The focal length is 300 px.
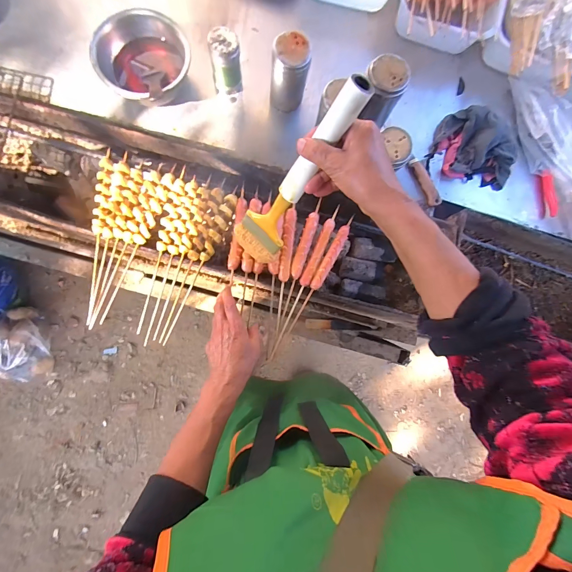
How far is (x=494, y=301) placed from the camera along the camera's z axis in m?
0.255

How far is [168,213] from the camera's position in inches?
19.98

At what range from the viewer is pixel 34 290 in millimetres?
1157

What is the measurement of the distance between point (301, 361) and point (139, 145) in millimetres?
998

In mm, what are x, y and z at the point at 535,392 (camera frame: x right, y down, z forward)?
(197, 84, 238)

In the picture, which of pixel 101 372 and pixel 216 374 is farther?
pixel 101 372

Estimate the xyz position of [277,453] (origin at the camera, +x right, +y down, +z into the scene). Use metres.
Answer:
(-0.012, 0.228, 0.410)

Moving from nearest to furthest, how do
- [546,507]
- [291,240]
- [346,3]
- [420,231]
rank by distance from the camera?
[546,507], [420,231], [291,240], [346,3]

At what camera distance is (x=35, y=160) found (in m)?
0.584

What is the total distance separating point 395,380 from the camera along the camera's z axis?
1.301 metres

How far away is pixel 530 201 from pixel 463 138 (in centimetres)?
20.6

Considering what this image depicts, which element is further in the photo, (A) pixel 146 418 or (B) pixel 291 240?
(A) pixel 146 418

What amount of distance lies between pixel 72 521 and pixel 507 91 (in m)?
1.842

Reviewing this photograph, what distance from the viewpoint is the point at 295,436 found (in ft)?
1.447

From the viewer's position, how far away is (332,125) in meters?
0.296

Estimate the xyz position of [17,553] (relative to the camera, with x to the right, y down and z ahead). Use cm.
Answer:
(-94.5, 94.3, 105.9)

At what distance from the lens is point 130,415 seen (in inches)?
46.73

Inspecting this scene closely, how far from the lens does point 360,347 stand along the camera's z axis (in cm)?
80.2

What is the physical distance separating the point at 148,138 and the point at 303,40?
0.300 m

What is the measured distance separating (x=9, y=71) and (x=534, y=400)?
871 millimetres

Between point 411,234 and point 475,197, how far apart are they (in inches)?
17.26

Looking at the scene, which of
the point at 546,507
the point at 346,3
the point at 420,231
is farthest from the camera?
the point at 346,3

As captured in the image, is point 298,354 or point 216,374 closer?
point 216,374
